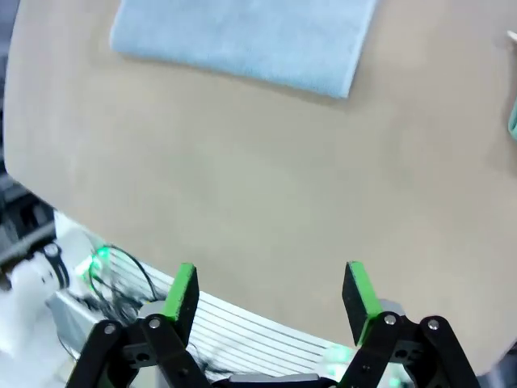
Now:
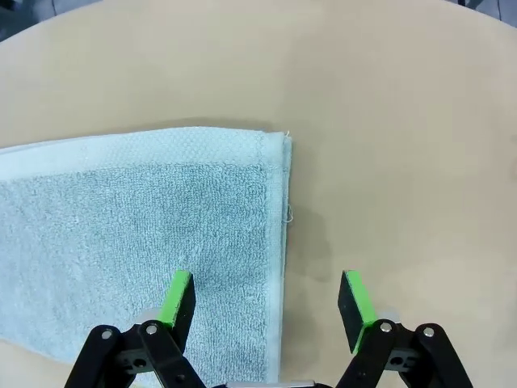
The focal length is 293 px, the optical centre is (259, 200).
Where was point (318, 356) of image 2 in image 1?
[375, 91]
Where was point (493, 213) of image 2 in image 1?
[481, 55]
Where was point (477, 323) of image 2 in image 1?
[472, 124]
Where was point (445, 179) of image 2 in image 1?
[454, 25]
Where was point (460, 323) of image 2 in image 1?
[459, 114]
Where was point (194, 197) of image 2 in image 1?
out of view
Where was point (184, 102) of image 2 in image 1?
out of view
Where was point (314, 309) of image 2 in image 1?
[380, 58]
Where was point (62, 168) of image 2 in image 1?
out of view
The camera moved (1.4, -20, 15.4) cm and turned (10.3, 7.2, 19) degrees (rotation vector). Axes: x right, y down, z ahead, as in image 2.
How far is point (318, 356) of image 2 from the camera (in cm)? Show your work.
Same point in image 1: (375, 91)
Lens distortion: too large to triangulate
Depth by eye ≈ 17.3 cm
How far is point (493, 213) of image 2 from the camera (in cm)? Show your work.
Same point in image 1: (481, 55)
Lens distortion: too large to triangulate
Depth by eye ≈ 14.6 cm
